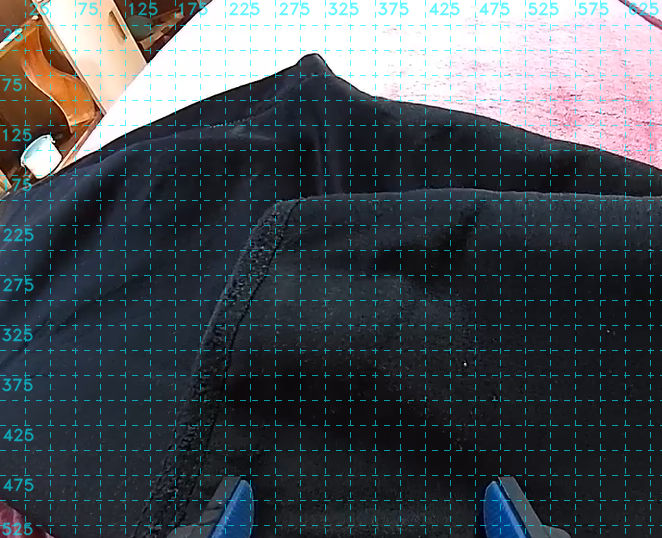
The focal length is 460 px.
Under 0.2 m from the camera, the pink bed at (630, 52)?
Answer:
No.
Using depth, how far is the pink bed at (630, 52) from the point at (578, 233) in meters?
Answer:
Roughly 0.262 m.
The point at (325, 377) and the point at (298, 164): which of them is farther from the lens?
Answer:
Probably the point at (298, 164).
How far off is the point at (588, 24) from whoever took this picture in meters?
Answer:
It's roughly 0.305 m from the lens.
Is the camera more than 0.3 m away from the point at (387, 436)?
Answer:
No.
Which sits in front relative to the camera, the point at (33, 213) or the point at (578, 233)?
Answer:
It looks like the point at (578, 233) is nearer.
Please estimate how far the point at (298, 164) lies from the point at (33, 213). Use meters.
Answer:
0.216 m
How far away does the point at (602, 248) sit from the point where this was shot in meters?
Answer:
Estimated at 0.122 m.
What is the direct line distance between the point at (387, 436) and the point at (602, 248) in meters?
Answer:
About 0.085 m apart.
